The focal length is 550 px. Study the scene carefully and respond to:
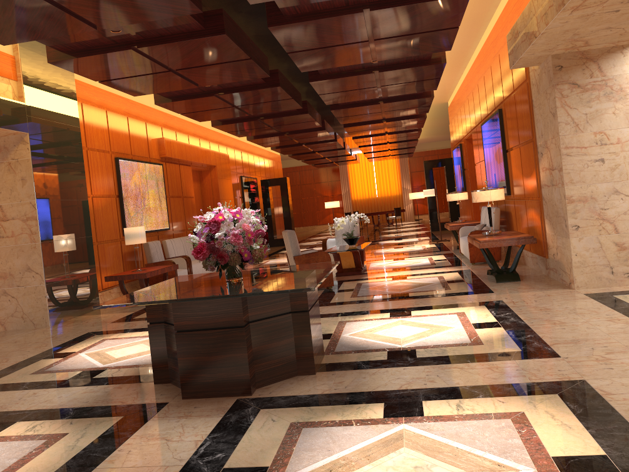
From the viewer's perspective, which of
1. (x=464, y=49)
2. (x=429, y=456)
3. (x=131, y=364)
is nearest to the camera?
(x=429, y=456)

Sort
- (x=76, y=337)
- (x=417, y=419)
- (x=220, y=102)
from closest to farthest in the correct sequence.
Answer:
(x=417, y=419)
(x=76, y=337)
(x=220, y=102)

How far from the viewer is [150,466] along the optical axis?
2.99m

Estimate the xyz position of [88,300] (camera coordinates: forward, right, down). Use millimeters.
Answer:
(8831, -3584, 1025)

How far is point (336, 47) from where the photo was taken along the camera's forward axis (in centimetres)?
700

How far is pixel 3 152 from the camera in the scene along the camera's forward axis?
7.78 meters

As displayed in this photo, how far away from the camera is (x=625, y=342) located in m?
4.26

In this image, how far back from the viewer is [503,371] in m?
3.89

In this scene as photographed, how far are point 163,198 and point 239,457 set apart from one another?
381 inches

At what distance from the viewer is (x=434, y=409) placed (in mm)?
3353

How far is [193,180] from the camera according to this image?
1507 cm

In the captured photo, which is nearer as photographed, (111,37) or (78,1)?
(78,1)

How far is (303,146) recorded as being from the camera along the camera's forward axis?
58.2 feet

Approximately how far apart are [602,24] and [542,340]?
123 inches

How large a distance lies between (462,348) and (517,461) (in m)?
1.97

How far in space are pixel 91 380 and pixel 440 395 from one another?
2993 mm

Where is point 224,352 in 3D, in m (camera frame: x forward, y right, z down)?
(3.96, -0.64, 0.82)

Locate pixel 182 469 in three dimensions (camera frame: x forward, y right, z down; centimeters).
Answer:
(291, -68, 120)

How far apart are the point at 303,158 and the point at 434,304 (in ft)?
53.3

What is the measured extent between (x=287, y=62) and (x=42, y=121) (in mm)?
4749

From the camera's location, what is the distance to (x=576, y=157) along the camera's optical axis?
638cm

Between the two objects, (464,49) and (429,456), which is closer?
(429,456)
